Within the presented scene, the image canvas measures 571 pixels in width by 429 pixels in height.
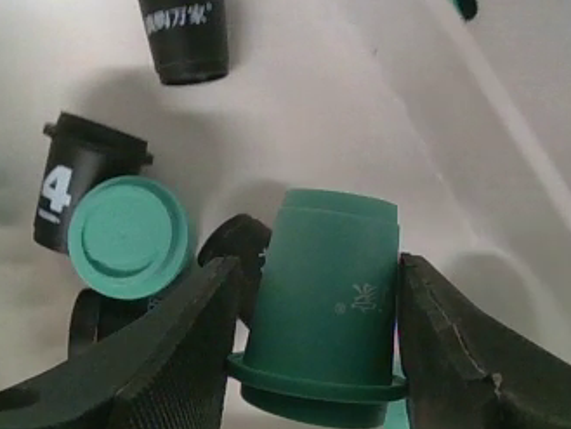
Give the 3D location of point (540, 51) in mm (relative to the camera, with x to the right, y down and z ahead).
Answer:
(93, -60, 243)

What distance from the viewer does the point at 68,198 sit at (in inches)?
8.64

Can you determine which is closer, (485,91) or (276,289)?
(276,289)

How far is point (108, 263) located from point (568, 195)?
13.0cm

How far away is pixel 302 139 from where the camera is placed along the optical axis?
0.243m

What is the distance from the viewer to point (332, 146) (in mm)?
242

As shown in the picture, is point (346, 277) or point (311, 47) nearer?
point (346, 277)

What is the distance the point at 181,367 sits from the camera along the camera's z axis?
0.317 feet

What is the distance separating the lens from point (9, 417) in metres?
0.066

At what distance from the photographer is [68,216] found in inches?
8.64

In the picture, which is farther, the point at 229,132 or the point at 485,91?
the point at 229,132

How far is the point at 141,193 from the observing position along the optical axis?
0.204m

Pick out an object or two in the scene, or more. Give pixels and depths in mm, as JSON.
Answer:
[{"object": "teal capsule", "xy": [318, 296], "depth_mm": 129}, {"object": "storage basket", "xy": [453, 157], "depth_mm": 227}]

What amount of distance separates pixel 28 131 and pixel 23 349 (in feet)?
0.276

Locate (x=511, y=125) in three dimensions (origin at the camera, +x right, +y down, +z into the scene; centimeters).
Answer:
(5.9, -2.3, 17.5)

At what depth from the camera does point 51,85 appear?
254mm

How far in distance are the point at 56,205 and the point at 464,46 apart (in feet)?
0.442

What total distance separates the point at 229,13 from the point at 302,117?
4.8 cm
